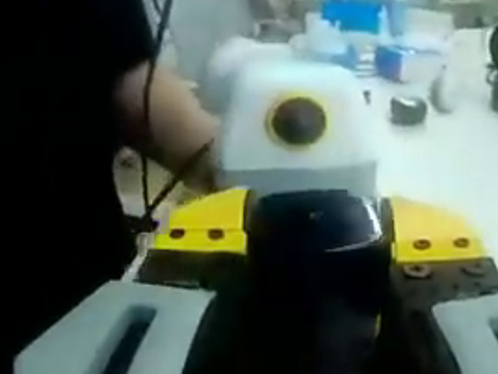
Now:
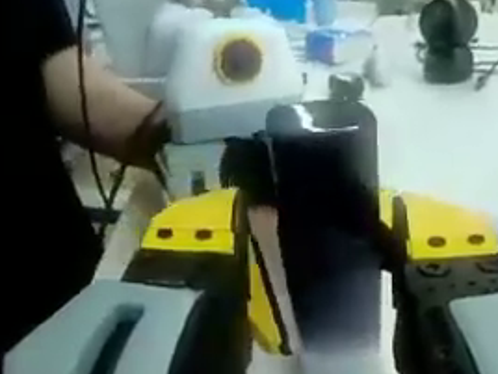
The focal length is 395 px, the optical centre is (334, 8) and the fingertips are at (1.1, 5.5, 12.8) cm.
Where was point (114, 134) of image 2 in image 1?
[171, 150]
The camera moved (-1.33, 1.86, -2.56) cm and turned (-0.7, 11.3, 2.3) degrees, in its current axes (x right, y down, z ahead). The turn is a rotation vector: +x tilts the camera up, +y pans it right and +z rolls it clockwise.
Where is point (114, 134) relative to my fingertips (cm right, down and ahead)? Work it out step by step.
Match in image 1: (171, 150)
Lens distortion: too large to triangulate
Depth ≈ 28.8 cm
Right of the camera ≈ -19.0 cm
Down from the camera ≈ 10.8 cm
From the fingertips = (right, down, depth) - fingertips = (-19.0, 10.8, 28.8) - (1.1, 5.5, 12.8) = (-20.1, 5.3, 16.0) cm
Between the fingers? no
